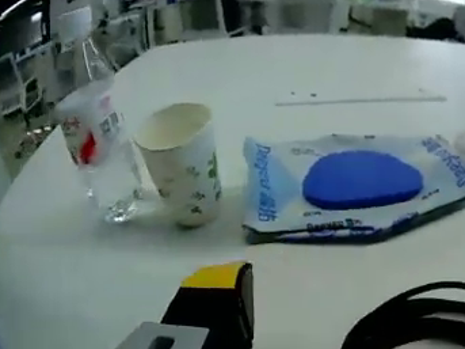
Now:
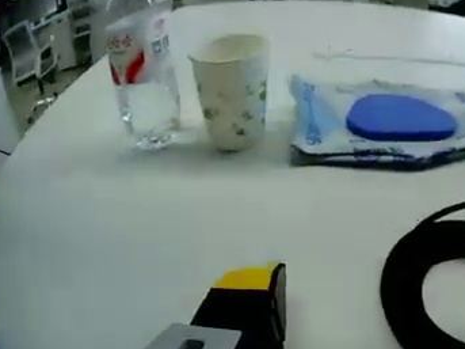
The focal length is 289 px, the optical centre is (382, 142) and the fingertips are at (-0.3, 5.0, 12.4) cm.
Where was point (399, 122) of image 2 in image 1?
[358, 186]
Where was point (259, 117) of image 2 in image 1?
[213, 193]
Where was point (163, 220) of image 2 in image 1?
[131, 302]
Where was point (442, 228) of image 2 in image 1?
[400, 312]
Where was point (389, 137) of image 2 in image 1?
[347, 206]
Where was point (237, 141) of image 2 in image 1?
[194, 218]
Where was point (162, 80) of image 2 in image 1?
[116, 157]
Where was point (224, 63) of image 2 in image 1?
[164, 150]
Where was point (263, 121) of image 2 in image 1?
[219, 194]
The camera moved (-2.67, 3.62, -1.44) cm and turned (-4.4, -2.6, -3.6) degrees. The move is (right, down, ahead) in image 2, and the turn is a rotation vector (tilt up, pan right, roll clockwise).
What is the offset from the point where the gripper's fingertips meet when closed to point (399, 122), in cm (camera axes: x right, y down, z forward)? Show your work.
Match in image 1: (358, 186)
Lens distortion: small
With the camera's turn undone = (358, 186) rotated by (4.4, 2.6, 3.6) degrees = (369, 162)
Parallax in y = 162 − 122 = 40 px
Pixels from centre = 162 − 142 = 20 px
Depth = (focal length × move down − pixels from centre × move ahead) ÷ parallax = (289 × 3.62 − 20 × (-1.44)) ÷ 40 = (1046.18 − (-28.8)) ÷ 40 = 1074.98 ÷ 40 = 26.9 cm
Right of the camera = (x − centre x) × depth ÷ focal length = (399 − 382) × 26.9 ÷ 289 = 1.6 cm
Down from the camera = (y − centre y) × depth ÷ focal length = (122 − 142) × 26.9 ÷ 289 = -1.9 cm
From the fingertips = (right, down, depth) − fingertips = (1.6, -1.9, 26.9) − (-0.3, 5.0, 12.4) = (1.9, -6.9, 14.5) cm
Would closing now pinch that exact spot? no
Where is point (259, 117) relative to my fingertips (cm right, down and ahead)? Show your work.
Match in image 1: (213, 193)
Lens distortion: too large to triangulate
Depth by eye ≈ 21.3 cm
Right of the camera ≈ -9.8 cm
Down from the camera ≈ -2.0 cm
From the fingertips = (right, down, depth) − fingertips = (-9.8, -2.0, 21.3) − (-0.3, 5.0, 12.4) = (-9.5, -7.0, 8.9) cm
Would closing now pinch that exact spot? no
